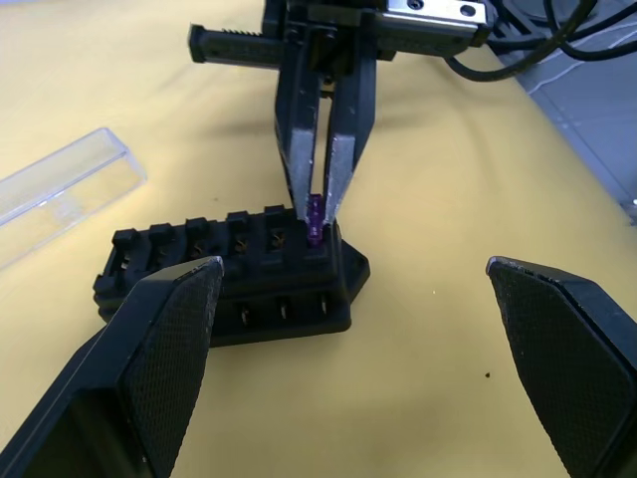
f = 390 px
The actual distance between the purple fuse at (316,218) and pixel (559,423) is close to 0.09 meters.
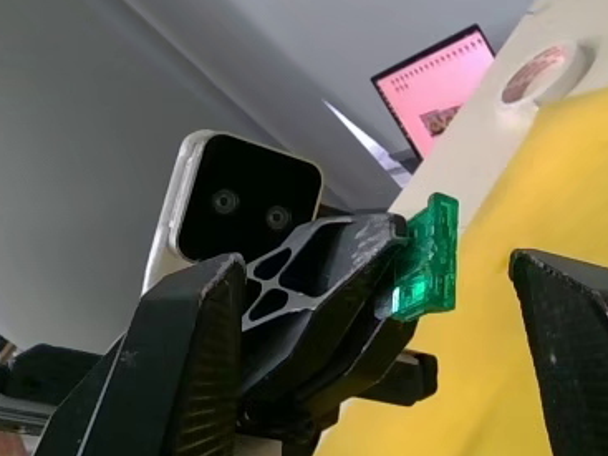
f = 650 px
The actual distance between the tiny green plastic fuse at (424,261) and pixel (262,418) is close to 0.06 meters.
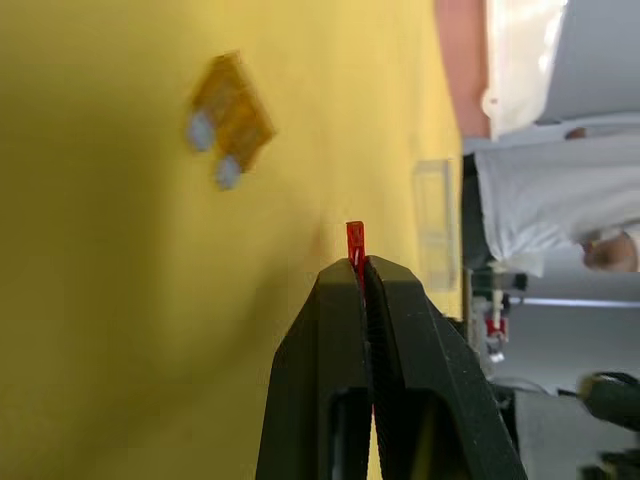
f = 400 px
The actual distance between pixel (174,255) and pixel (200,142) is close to 0.02 meters.
